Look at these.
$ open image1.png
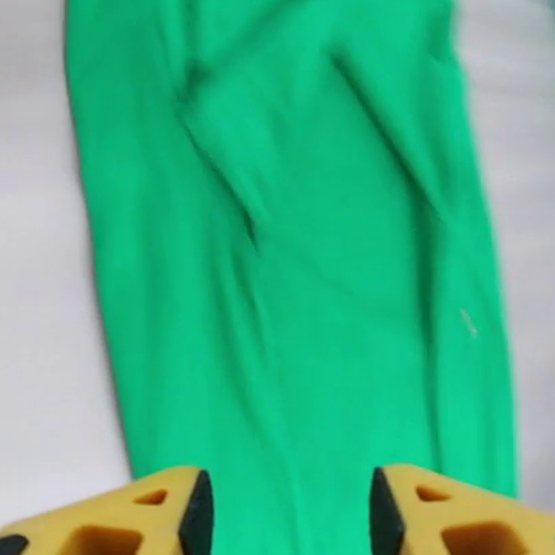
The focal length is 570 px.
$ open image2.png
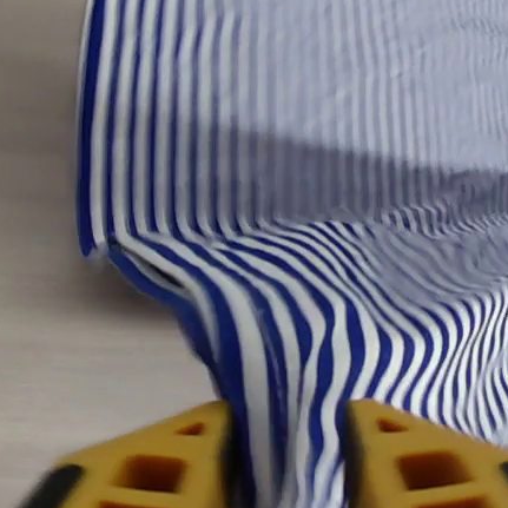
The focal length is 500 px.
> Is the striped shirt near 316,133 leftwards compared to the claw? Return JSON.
{"estimate": false}
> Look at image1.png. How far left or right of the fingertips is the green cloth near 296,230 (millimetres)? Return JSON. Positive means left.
{"left_mm": -12}
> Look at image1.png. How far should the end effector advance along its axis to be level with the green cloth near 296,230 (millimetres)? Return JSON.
{"estimate_mm": 194}
